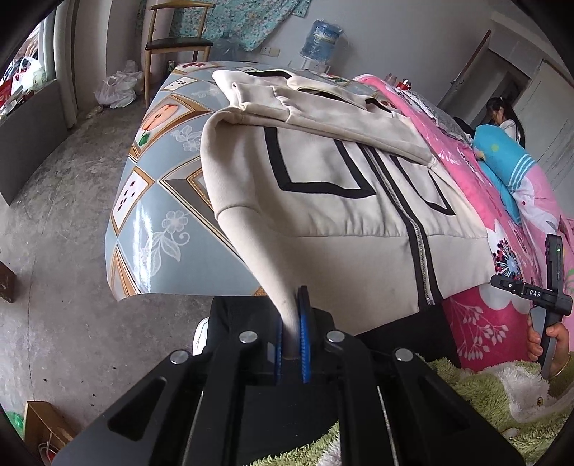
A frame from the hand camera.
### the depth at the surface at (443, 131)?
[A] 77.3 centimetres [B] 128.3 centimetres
A

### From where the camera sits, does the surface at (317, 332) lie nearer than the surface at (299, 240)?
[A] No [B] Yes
B

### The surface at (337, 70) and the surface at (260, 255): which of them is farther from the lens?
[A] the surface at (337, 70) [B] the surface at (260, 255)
A

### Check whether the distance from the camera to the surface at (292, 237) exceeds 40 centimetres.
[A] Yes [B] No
B

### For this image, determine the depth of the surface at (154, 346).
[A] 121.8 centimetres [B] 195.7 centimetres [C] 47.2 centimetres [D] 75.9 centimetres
C

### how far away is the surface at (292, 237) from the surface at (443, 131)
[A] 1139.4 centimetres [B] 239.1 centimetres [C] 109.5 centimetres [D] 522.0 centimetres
C

